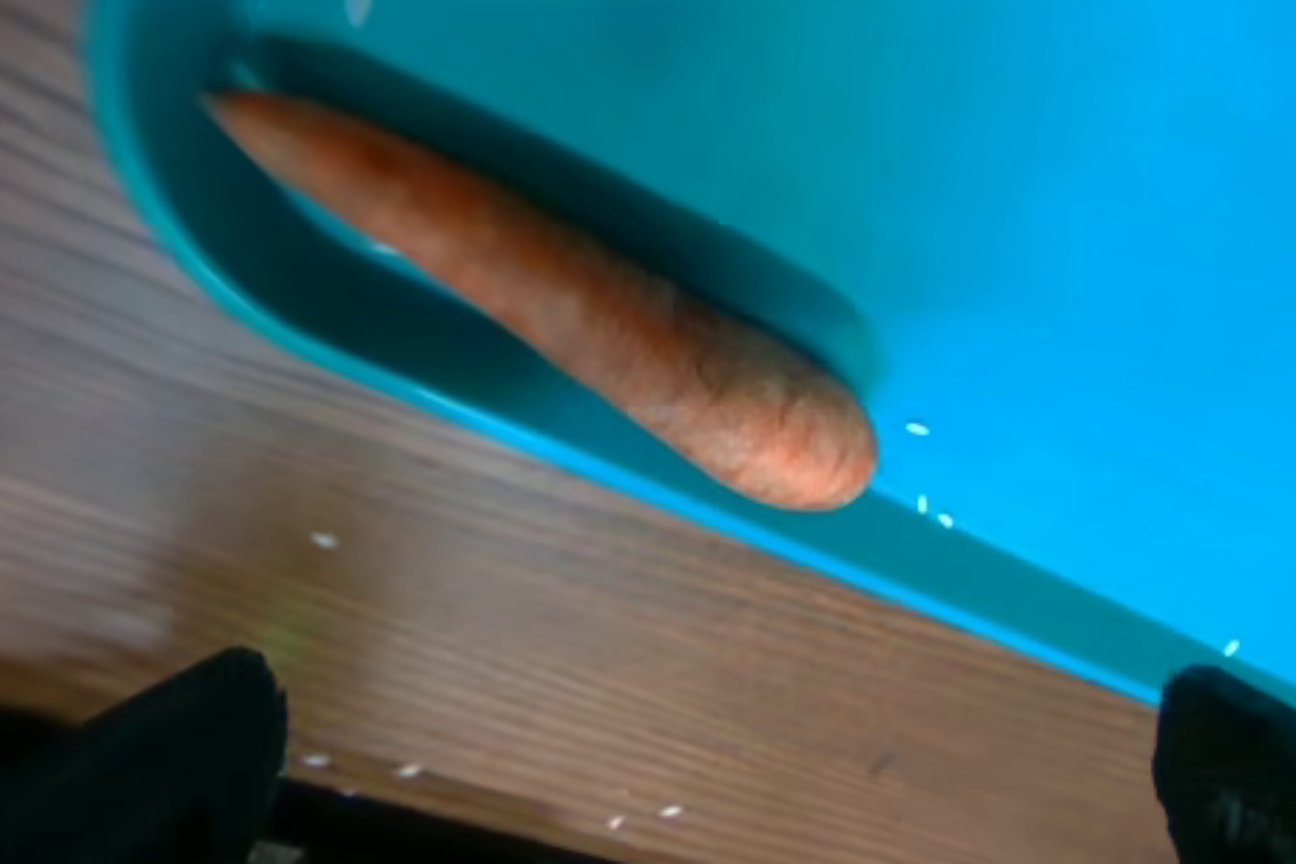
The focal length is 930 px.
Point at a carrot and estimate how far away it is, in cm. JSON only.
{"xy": [697, 373], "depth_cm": 16.0}
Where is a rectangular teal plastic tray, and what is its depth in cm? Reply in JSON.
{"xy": [1126, 140], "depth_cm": 16.3}
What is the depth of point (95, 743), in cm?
7.1
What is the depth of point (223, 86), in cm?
14.0
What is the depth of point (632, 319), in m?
0.156
